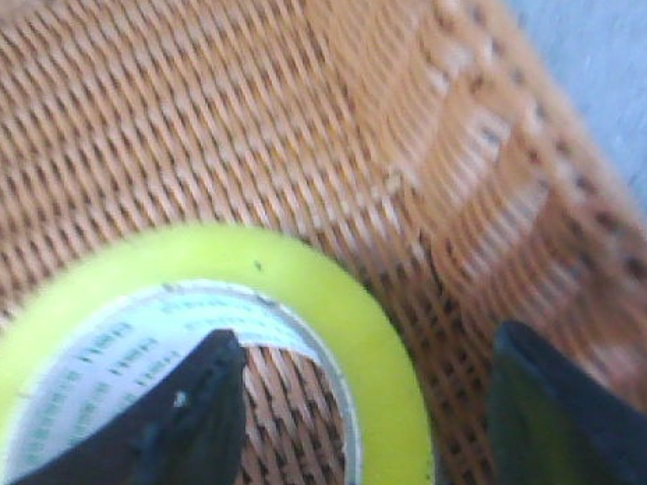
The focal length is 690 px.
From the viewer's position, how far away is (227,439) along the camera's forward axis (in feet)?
0.337

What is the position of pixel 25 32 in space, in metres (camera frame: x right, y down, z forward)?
(-0.119, -0.084, 0.281)

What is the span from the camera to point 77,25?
27.8 centimetres

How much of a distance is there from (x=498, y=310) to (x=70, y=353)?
11.4cm

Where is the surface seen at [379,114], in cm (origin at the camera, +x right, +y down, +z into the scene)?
(1.9, -4.3, 22.9)

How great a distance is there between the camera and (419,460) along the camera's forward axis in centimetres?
14.8

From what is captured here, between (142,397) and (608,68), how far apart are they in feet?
0.707

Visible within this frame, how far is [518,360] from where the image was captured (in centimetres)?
9.6

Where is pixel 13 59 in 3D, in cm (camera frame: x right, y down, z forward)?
(-12.2, -7.3, 27.8)

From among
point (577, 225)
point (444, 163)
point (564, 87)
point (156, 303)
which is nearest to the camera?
point (577, 225)

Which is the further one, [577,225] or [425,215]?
[425,215]

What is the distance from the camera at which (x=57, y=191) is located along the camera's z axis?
0.251m

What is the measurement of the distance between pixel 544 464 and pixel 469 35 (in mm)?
126

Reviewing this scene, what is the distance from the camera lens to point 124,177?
0.819 feet

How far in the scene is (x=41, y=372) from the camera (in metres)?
0.176

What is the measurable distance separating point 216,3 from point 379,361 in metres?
0.172

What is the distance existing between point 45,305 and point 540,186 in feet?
0.420

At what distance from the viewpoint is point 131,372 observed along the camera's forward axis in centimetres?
19.3

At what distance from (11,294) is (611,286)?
19.1 centimetres

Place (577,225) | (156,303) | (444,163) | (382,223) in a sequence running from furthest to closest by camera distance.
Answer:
(382,223), (444,163), (156,303), (577,225)

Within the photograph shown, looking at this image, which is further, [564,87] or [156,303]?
[564,87]

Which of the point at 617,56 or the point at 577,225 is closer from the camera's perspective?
the point at 577,225

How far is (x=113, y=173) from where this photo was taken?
0.250 m
